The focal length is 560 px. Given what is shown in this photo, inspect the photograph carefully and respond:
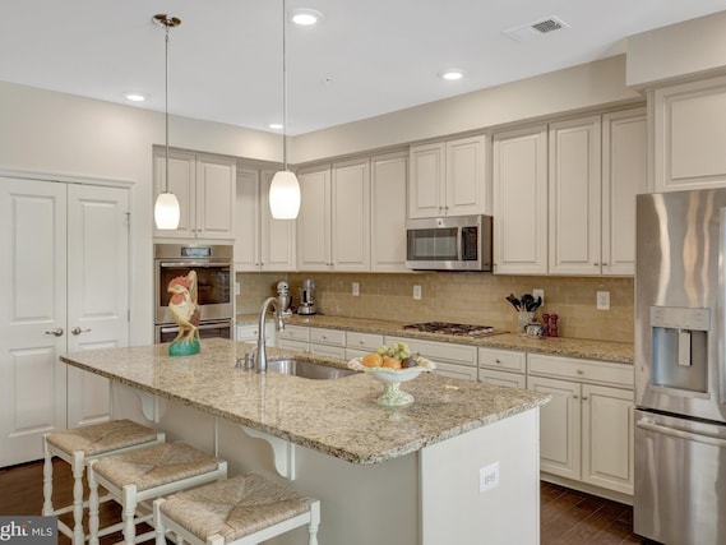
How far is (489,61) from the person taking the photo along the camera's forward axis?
3.47 meters

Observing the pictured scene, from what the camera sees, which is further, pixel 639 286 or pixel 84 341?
pixel 84 341

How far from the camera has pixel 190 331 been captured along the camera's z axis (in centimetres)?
328

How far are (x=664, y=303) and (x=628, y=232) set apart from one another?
2.85 ft

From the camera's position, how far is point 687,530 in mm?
2659

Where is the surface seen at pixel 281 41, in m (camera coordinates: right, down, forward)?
(-0.46, -1.29, 3.17)

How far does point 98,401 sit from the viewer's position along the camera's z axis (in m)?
4.40

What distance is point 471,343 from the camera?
385cm

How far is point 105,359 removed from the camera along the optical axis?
315cm

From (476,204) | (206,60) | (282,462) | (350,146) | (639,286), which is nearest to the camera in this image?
(282,462)

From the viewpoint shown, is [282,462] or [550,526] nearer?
[282,462]

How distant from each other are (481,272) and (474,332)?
48 centimetres

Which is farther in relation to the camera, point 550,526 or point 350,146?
point 350,146

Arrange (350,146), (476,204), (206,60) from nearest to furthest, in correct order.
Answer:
(206,60) < (476,204) < (350,146)

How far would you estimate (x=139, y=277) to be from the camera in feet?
15.1

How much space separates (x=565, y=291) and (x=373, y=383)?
215cm

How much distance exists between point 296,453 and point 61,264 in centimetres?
289

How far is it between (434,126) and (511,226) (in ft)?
3.30

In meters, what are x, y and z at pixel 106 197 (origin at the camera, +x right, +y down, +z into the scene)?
(-1.97, -0.58, 4.40)

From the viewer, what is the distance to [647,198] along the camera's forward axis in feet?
9.03

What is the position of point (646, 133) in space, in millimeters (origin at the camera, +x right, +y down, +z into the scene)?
(1699, -834, 3343)

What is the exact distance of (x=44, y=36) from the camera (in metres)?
3.14

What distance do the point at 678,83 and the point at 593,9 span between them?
634 mm
